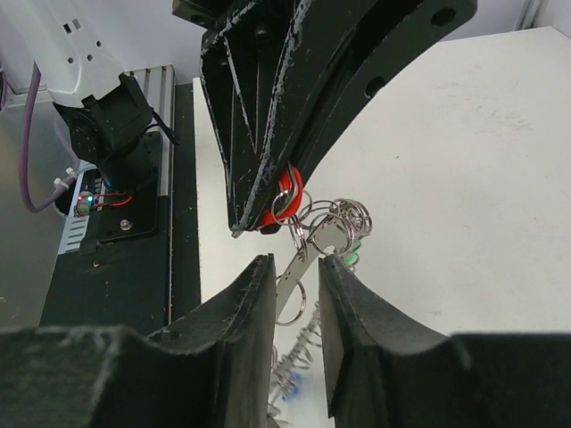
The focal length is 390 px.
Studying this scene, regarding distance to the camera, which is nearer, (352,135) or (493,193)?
(493,193)

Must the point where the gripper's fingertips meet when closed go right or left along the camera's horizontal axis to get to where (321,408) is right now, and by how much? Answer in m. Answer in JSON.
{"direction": "right", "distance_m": 0.026}

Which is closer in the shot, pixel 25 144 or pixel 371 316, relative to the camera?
pixel 371 316

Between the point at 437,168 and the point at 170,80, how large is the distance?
19.14 inches

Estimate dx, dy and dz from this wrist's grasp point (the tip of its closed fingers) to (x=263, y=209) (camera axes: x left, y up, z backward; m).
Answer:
(0.014, 0.021, -0.014)

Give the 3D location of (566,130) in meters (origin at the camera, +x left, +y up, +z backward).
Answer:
(-0.402, 0.120, -0.532)

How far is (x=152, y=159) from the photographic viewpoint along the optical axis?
551mm

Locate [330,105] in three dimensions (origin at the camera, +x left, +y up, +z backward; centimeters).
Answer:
(-1.6, 3.9, -14.0)

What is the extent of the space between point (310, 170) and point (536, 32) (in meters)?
0.819

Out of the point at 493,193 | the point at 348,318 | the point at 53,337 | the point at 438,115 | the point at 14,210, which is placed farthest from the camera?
the point at 438,115

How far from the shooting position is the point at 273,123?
0.142m

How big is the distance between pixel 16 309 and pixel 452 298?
453mm

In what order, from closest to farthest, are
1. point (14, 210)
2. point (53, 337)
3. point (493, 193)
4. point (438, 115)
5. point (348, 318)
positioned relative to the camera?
point (53, 337) < point (348, 318) < point (493, 193) < point (14, 210) < point (438, 115)

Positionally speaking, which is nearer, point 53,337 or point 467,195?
point 53,337

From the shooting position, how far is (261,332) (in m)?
0.100

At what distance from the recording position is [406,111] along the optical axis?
1.928 feet

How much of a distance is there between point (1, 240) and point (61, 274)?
0.113 meters

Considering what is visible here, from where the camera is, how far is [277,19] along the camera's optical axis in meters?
0.142

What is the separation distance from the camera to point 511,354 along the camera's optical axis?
3.1 centimetres

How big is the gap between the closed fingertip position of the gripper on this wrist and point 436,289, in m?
0.287

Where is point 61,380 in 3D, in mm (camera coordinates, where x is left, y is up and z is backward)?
(18, -13, -31)

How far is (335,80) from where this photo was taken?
13.3 centimetres

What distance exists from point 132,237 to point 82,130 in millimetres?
129

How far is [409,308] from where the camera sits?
0.376 meters

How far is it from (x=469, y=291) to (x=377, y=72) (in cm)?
31.8

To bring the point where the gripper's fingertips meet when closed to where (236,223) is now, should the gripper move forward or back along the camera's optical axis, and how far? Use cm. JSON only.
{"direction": "forward", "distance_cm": 2.5}

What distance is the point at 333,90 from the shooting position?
136mm
